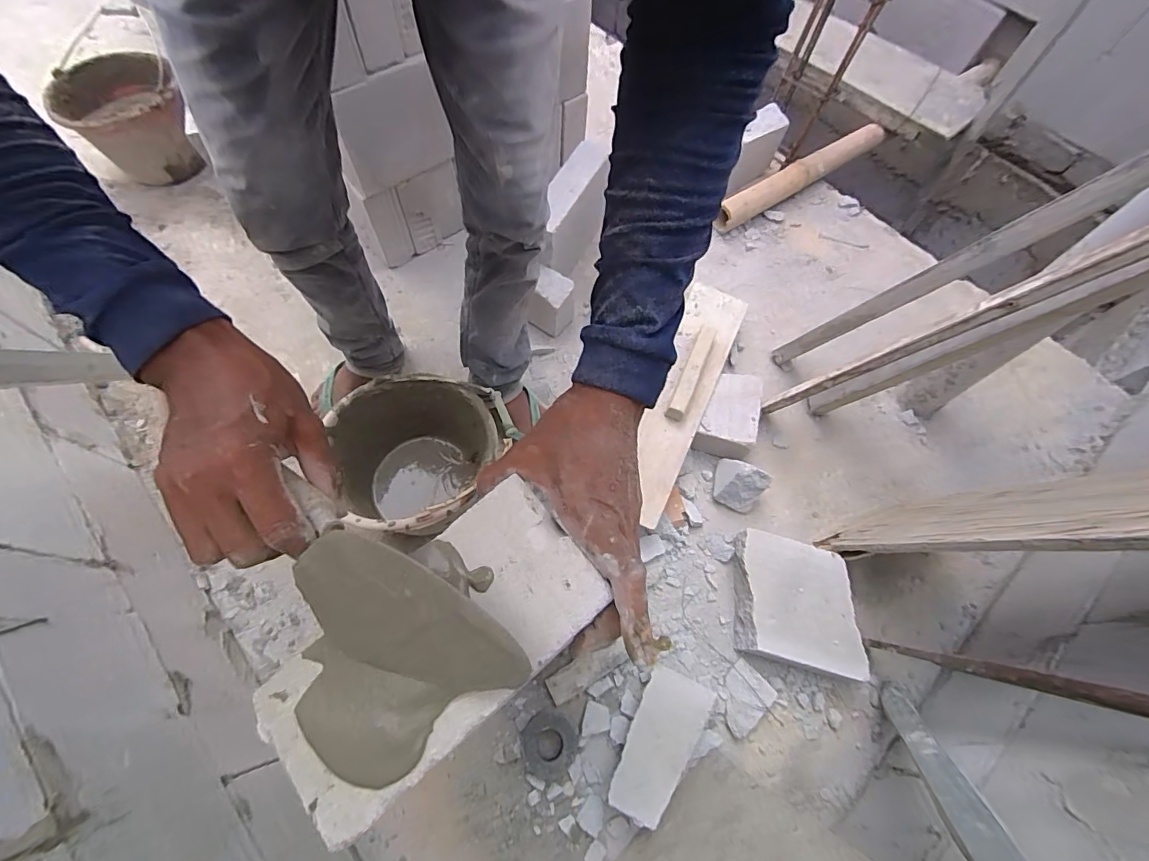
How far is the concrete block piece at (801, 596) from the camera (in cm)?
83.1
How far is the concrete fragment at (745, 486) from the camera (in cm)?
91.3
